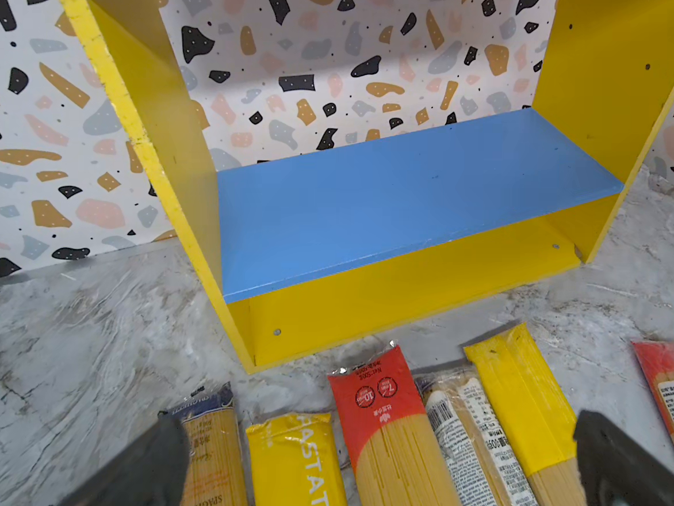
Prompt: How much does the wrist need to advance for the fingertips to be even with the yellow-ended packet at (293, 450)? Reply in plain English.
Response: Projected onto the approach axis, the distance from the fingertips to the yellow-ended packet at (293, 450) comes to 190 millimetres.

Prompt: What move in the plane perpendicular to the gripper's axis makes the tool tip face the yellow-ended packet at (293, 450) head-on? Reply in plain English.
Response: For a straight-on approach to the yellow-ended packet at (293, 450), shift the end effector 87 millimetres to the left and 278 millimetres down.

